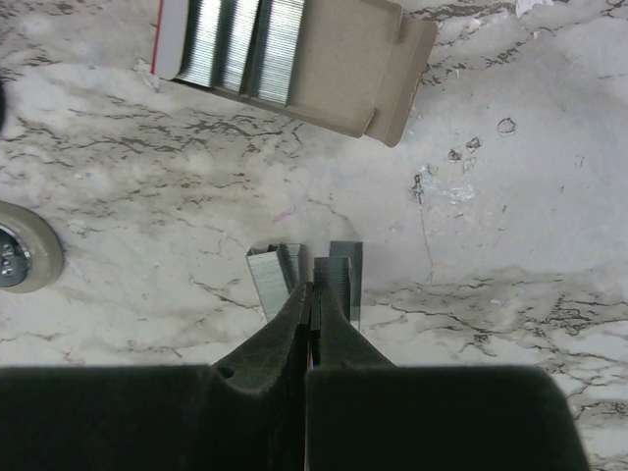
depth of pixel [573, 98]
Use millimetres. Depth: 135 mm.
depth of the open cardboard box at [306, 49]
Use millimetres. Depth: 136 mm.
depth of pixel [417, 72]
Use millimetres. Depth: 127 mm.
depth of pixel [497, 90]
Use millimetres. Depth: 136 mm.
depth of pixel [254, 120]
Use millimetres. Depth: 148 mm.
depth of pixel [92, 80]
Use millimetres. Depth: 148 mm.
does the camera sit more than 200 mm from pixel [415, 106] no
Could you estimate how far pixel [402, 77] is from the camera, in millimetres? 134 mm or so.
